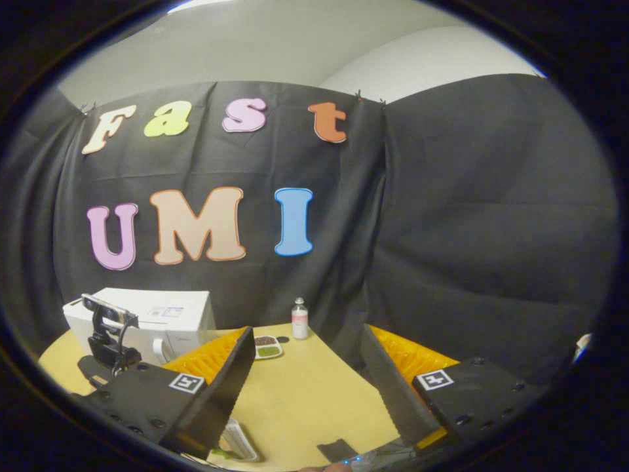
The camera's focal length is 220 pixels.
[request] Say the depth of the sectioned dish located at <267, 345>.
[A] 0.678 m
[B] 1.415 m
[reply] [A]
[request] If you measured from the camera, would the small bottle located at <299, 318> or the microwave located at <169, 315> be closer?
[A] the microwave
[B] the small bottle
[reply] [A]
[request] Please report the distance between the lens and the surface at <175, 240>.
[A] 1.433 m
[B] 0.355 m
[C] 0.713 m
[D] 2.880 m
[reply] [C]
